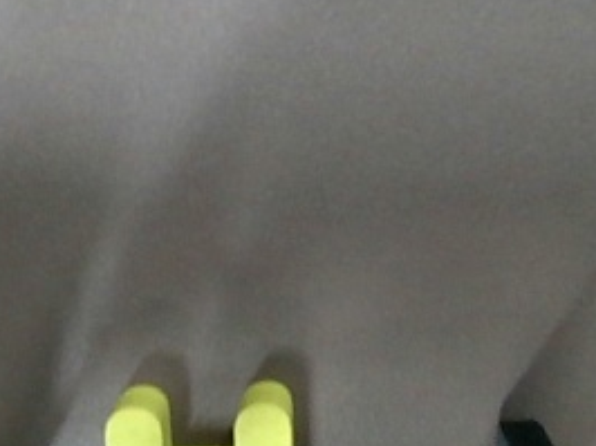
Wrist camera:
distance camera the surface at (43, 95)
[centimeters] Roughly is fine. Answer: 13
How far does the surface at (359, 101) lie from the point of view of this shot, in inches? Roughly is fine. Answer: 5
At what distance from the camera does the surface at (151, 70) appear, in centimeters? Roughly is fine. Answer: 13
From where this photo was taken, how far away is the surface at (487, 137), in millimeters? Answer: 137
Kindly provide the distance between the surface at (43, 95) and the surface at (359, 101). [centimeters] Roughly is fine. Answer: 5
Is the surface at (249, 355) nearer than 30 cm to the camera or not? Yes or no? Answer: Yes
